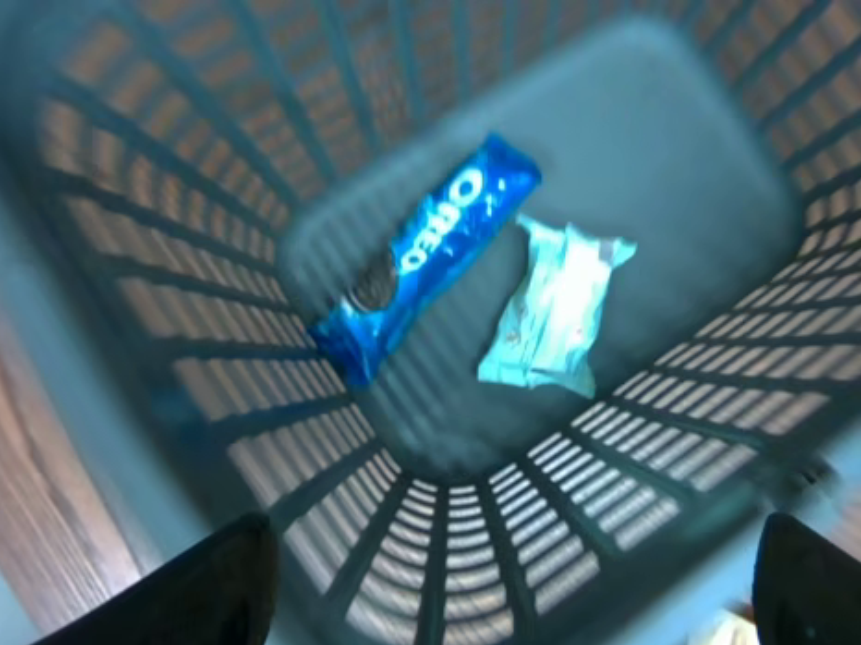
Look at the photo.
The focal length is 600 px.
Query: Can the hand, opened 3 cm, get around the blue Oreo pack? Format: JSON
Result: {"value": false}
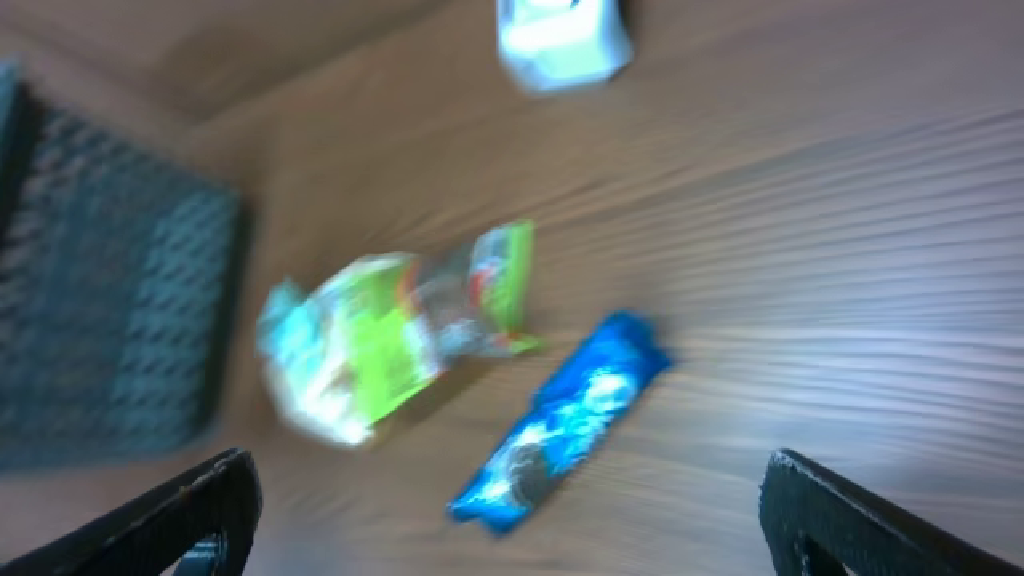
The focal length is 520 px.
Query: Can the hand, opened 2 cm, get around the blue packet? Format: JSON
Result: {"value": false}
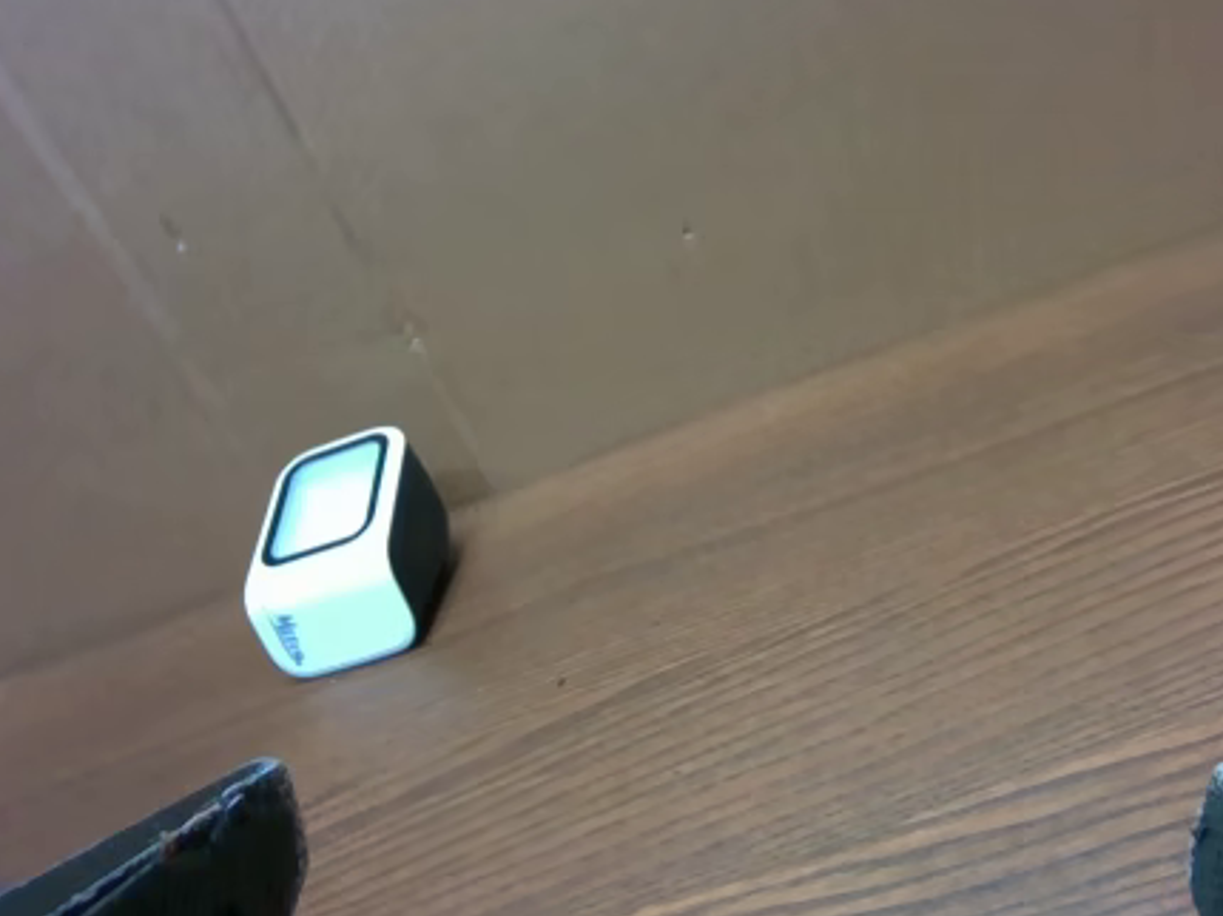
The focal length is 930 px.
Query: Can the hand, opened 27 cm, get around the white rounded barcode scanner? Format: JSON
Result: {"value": true}
